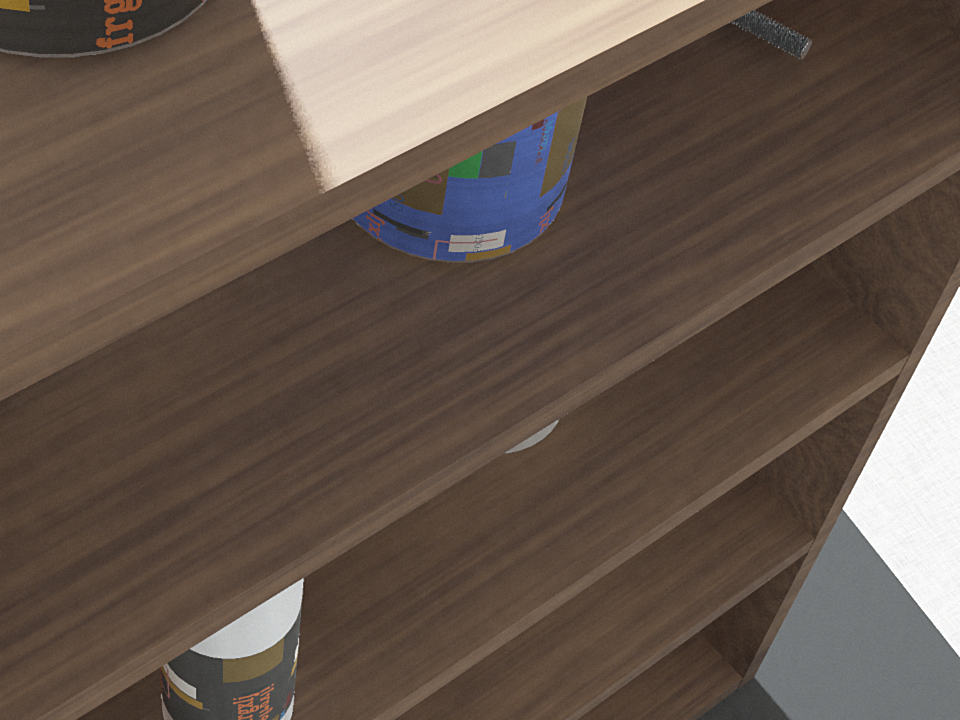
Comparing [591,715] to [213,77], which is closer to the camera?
[213,77]

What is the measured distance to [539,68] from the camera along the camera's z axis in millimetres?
390

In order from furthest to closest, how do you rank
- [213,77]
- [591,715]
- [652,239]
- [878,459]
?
[878,459]
[591,715]
[652,239]
[213,77]

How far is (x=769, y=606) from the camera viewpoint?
910mm

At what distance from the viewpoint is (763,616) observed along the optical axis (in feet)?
3.016

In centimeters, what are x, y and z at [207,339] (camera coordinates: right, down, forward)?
(-7.8, -0.6, 51.7)

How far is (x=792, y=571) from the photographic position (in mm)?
878

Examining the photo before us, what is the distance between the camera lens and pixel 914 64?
62.3cm

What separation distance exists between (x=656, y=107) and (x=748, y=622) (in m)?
0.412

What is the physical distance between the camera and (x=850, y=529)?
1.047 meters

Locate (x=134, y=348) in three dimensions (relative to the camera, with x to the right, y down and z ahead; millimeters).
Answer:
(-98, -3, 512)

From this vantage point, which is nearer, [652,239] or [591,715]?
[652,239]

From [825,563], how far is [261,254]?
2.376 feet

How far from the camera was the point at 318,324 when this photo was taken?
525 mm

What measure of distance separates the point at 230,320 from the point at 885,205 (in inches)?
8.63

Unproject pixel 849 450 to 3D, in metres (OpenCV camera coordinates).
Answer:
(0.164, 0.040, 0.797)

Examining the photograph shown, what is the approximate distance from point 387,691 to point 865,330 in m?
0.259

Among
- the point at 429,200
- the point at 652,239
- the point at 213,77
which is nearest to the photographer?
the point at 213,77

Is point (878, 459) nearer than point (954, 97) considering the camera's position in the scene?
No

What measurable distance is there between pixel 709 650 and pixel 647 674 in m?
0.039

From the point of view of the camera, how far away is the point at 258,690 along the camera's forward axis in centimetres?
55.8

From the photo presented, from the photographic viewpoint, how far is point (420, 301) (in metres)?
0.534

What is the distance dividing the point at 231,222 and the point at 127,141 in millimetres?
30
